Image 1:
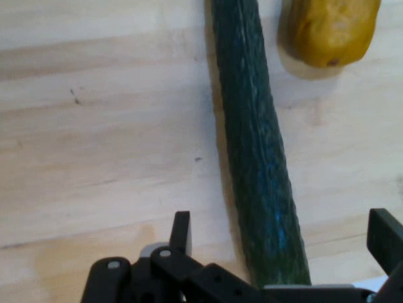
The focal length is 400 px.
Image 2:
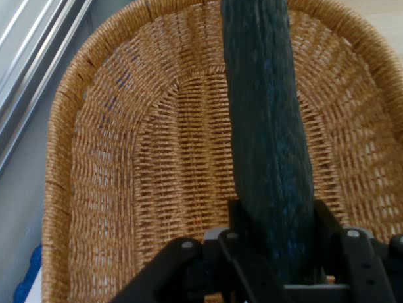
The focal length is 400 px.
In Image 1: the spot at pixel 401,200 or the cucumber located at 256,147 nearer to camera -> the cucumber located at 256,147
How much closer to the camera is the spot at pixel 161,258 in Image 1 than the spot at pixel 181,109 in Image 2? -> 225mm
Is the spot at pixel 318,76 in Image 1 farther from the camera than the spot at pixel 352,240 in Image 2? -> yes
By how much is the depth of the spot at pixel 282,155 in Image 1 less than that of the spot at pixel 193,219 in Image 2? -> 51mm
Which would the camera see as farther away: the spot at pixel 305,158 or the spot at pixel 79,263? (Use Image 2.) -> the spot at pixel 79,263
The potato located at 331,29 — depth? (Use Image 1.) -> roughly 270mm
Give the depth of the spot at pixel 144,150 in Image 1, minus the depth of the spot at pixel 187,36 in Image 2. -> -56mm
